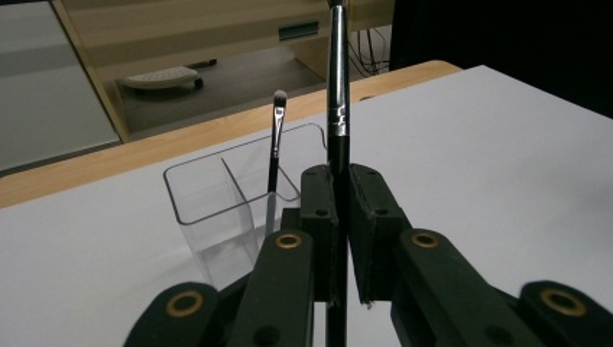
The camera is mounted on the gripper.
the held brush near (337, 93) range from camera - 10.6 cm.
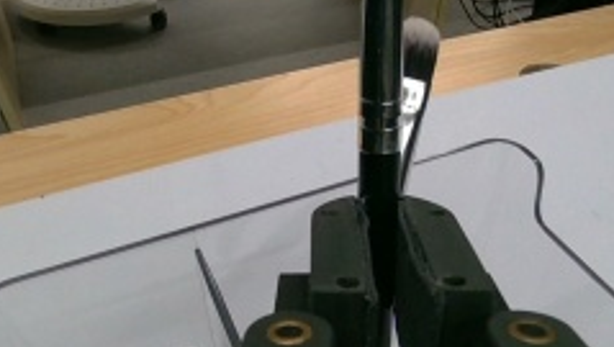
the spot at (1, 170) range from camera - 32.4 cm.
